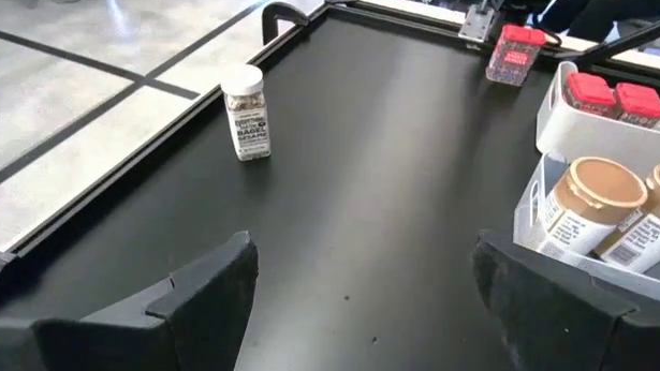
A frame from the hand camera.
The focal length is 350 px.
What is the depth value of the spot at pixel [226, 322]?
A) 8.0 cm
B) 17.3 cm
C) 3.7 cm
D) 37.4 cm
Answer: A) 8.0 cm
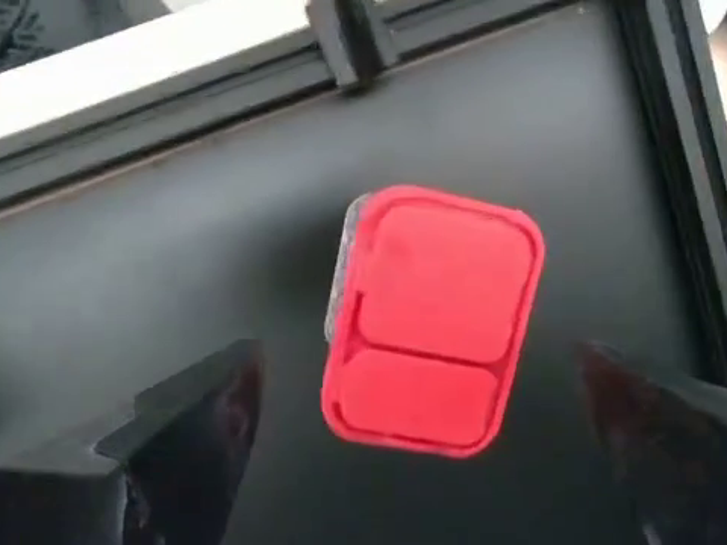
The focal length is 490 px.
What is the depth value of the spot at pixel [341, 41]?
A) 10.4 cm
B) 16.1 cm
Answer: B) 16.1 cm
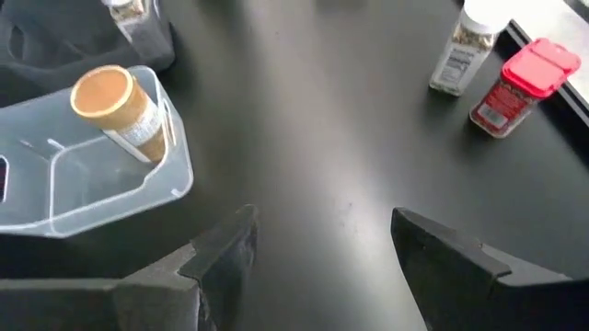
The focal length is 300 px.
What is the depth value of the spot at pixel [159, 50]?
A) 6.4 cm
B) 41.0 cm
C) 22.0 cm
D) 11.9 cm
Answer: B) 41.0 cm
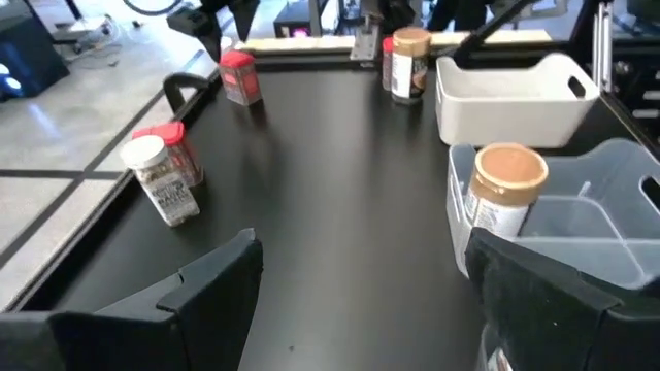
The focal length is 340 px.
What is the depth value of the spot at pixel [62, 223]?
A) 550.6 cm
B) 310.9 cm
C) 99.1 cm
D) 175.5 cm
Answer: D) 175.5 cm
